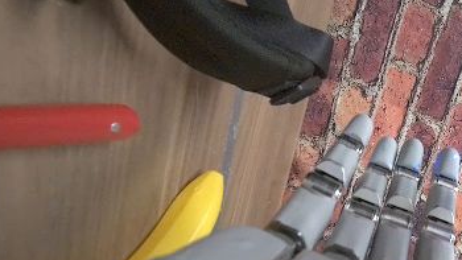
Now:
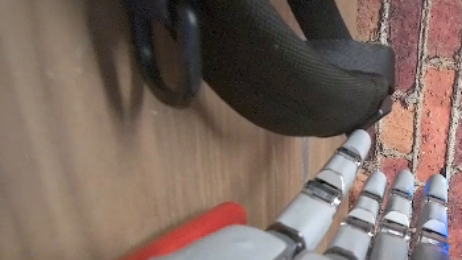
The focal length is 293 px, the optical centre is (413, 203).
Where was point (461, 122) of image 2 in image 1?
[413, 125]
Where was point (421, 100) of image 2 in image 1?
[380, 95]
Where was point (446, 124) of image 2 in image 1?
[399, 124]
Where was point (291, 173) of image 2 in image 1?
[215, 113]
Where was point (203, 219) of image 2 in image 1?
[91, 109]
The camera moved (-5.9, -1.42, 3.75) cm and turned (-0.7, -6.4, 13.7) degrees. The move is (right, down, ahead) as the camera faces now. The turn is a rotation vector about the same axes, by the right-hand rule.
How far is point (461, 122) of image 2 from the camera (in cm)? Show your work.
Match in image 1: (413, 125)
Lens distortion: small, but non-square pixels can throw off triangulation
Estimated depth ≈ 54.6 cm
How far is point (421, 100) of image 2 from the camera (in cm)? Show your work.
Match in image 1: (380, 95)
Lens distortion: small, but non-square pixels can throw off triangulation
Estimated depth ≈ 52.8 cm
